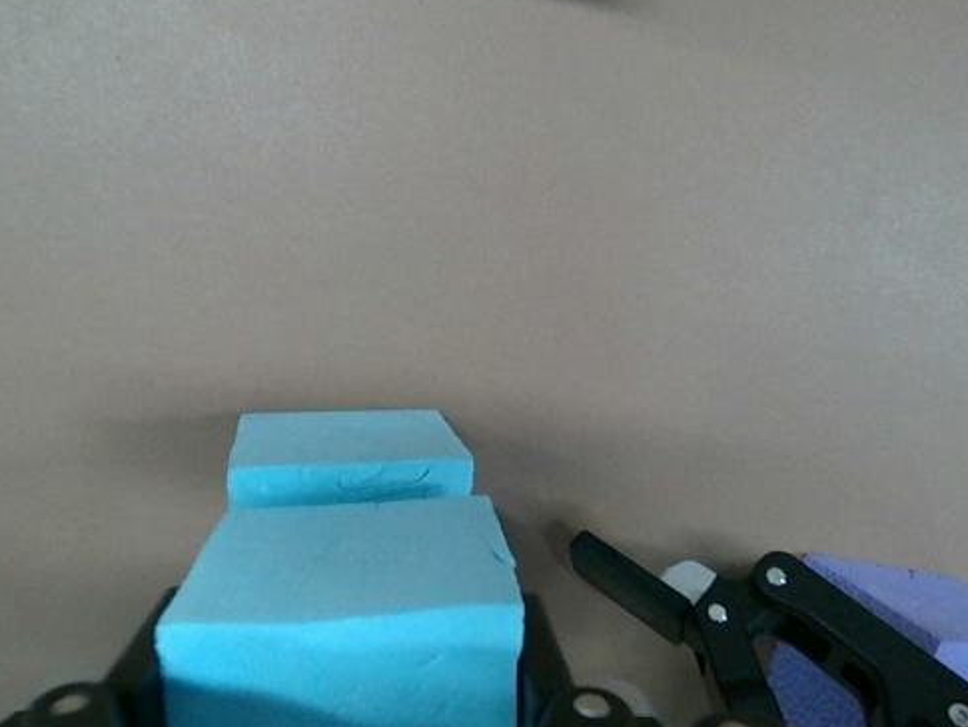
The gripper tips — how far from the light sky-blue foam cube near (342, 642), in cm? 4.0cm
